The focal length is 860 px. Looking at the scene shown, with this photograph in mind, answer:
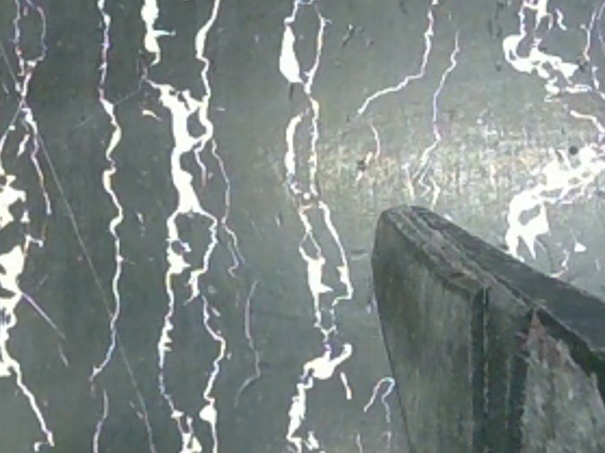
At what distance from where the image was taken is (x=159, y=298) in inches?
15.77

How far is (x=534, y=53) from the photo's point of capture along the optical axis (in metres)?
0.38

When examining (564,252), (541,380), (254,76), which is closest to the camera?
(541,380)

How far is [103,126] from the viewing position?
409 millimetres

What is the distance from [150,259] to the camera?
40.2 cm

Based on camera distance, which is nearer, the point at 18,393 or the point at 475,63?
the point at 475,63

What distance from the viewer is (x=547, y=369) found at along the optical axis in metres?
0.09

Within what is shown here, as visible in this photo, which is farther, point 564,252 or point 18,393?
point 18,393

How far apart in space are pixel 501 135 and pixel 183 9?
0.519 ft

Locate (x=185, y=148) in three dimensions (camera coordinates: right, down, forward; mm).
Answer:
(-56, -37, 401)

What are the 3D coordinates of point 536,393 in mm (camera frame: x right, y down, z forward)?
(24, 17, 95)

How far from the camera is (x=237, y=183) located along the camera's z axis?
396mm

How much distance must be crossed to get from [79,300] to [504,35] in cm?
23.0

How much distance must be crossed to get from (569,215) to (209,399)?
0.17 metres

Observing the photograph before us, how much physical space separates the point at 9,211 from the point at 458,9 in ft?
0.77

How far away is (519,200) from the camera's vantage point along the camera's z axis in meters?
0.38

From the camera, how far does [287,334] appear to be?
15.34 inches

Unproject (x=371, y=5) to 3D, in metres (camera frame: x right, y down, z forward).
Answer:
(0.031, -0.101, 0.389)

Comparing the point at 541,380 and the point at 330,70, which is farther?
the point at 330,70

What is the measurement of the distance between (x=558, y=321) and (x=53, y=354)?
1.144ft

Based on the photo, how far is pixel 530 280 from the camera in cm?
11.1

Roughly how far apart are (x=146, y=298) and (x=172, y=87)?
10.1 centimetres

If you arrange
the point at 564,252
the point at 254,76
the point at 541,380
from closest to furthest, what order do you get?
the point at 541,380 → the point at 564,252 → the point at 254,76
